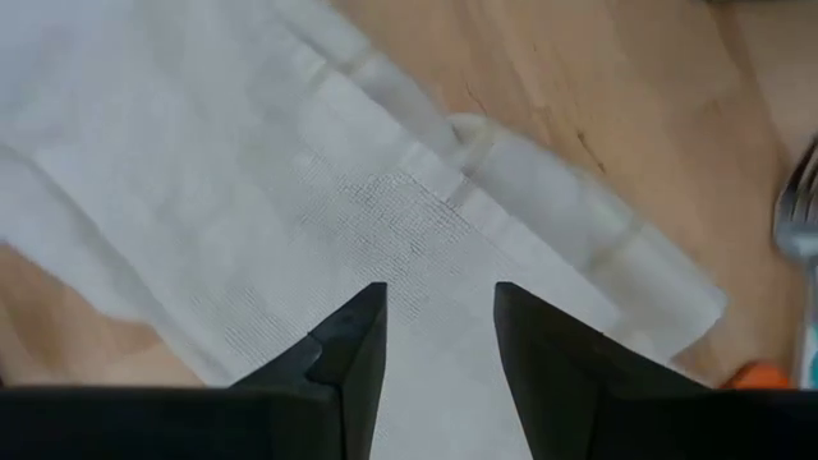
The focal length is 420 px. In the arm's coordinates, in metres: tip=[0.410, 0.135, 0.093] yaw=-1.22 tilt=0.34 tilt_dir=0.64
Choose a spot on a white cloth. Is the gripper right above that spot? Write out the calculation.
White cloth: at (243, 176)
Spot straight below the gripper: (447, 260)
Offset right in the picture ≈ -0.102 m
Offset up in the picture ≈ 0.042 m
Picture right, in the arm's axes = (cos(yaw), sin(yaw)) = (cos(-1.22), sin(-1.22)) = (0.344, -0.939)
Picture up, in the arm's axes = (-sin(yaw), cos(yaw)) = (0.939, 0.344)
Move = offset right × picture right + offset up × picture up = -0.102 × (0.344, -0.939) + 0.042 × (0.939, 0.344) = (0.004, 0.110) m
Target = tip + move = (0.410, 0.135) + (0.004, 0.110) = (0.414, 0.245) m
Distance to move = √(0.004² + 0.110²) = 0.110 m
Lined up (within 0.02 m)? 0.110 ≥ 0.02, so no
